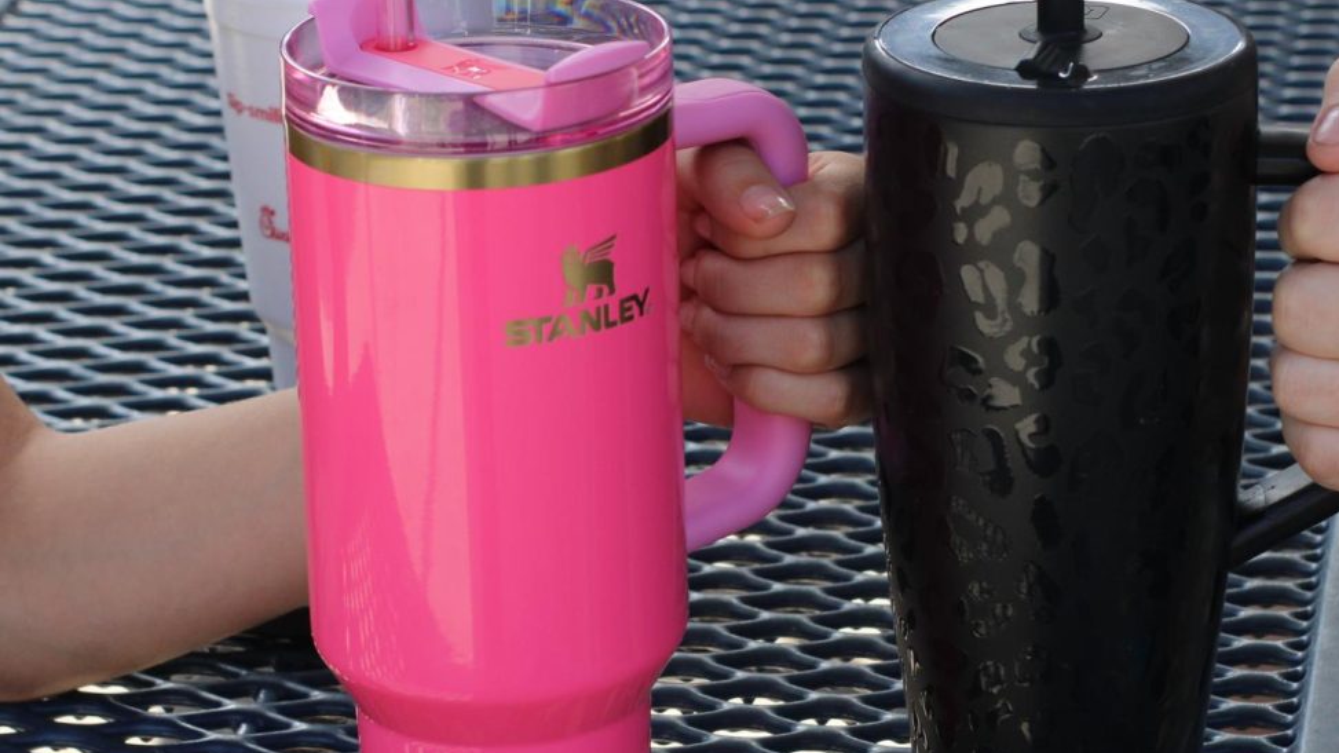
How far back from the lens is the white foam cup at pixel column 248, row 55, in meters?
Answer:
Estimated at 1.171 m.
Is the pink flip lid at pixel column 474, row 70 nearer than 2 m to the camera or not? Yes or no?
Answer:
yes
